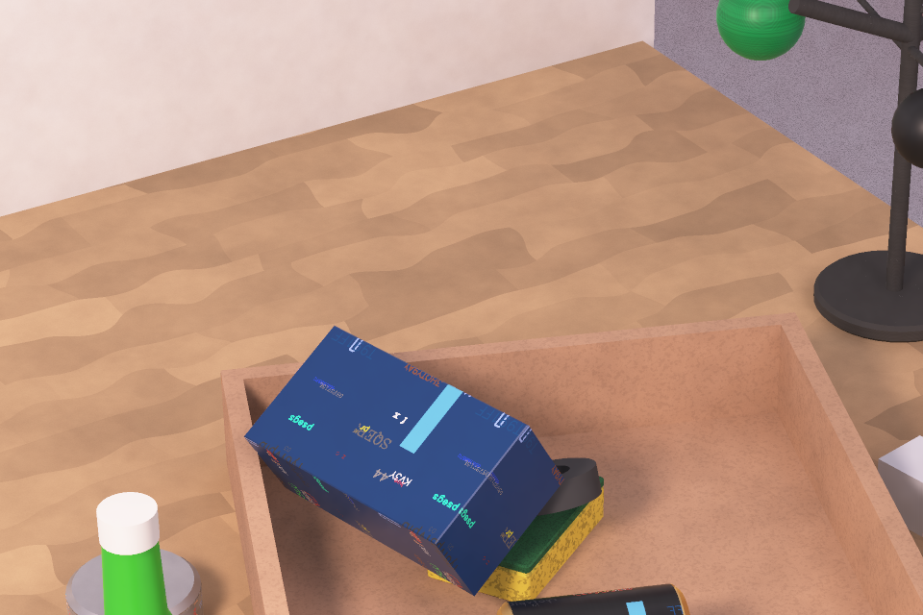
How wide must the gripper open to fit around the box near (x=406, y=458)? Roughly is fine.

roughly 0.1 m

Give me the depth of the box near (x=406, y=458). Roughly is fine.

roughly 1.8 m

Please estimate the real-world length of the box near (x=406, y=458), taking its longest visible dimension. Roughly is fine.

roughly 0.2 m

